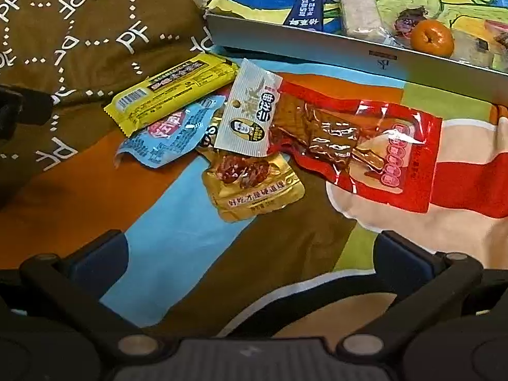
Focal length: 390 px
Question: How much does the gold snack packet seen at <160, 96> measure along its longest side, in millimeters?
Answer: About 105 mm

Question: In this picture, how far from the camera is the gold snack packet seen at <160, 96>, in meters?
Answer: About 0.289 m

